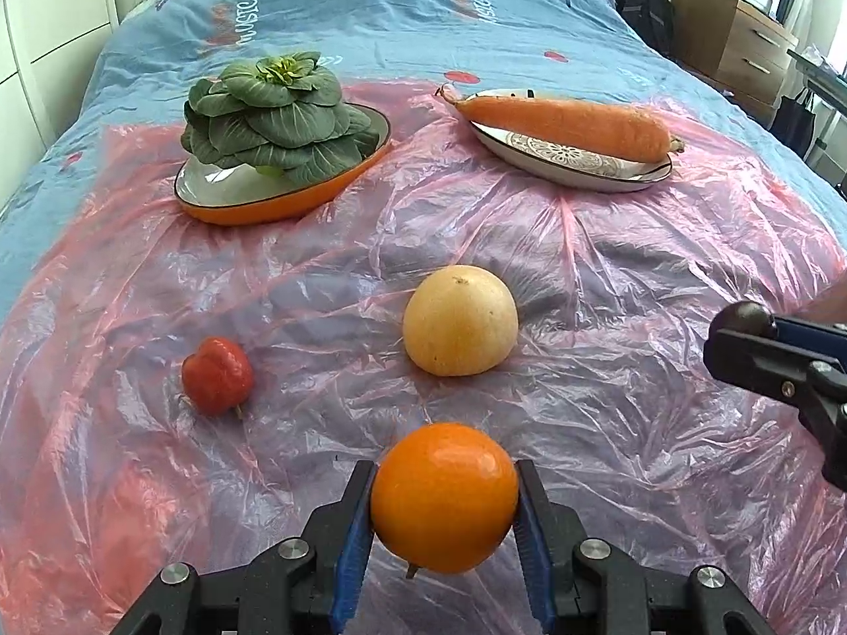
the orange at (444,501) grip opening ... 0.04 m
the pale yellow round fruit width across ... 0.05 m
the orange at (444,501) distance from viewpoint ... 0.09 m
